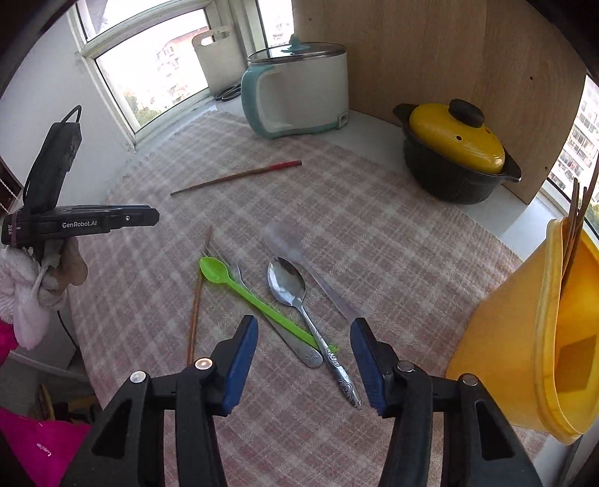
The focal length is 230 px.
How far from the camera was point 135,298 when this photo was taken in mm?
250

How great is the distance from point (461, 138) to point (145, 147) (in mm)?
689

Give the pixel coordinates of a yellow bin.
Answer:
(524, 337)

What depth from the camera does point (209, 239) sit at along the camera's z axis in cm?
27.5

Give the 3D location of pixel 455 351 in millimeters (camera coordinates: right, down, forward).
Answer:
(149, 88, 174)

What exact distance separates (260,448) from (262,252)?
0.208 metres

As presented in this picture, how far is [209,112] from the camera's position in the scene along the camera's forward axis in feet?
1.583

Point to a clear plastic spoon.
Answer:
(280,236)

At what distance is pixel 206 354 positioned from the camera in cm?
20.8

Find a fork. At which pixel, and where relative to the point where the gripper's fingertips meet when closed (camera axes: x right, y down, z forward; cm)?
[310, 358], offset (0.7, 5.2, 6.7)

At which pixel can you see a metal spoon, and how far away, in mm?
(286, 281), 229 mm

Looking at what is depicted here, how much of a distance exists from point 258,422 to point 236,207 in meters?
0.256

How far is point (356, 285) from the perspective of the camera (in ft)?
0.738

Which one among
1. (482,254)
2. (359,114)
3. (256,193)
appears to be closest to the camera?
(482,254)

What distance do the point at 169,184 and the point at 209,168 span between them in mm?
82

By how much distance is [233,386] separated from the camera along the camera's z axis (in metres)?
0.073

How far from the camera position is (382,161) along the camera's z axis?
0.306 m

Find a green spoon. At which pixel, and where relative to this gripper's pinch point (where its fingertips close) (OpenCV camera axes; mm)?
(213, 268), offset (-99, -28, 114)

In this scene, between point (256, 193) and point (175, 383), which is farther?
point (256, 193)

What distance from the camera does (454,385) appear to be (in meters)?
0.064

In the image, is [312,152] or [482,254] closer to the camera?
[482,254]

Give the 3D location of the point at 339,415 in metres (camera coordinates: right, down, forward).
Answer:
(0.034, 0.137, 0.169)
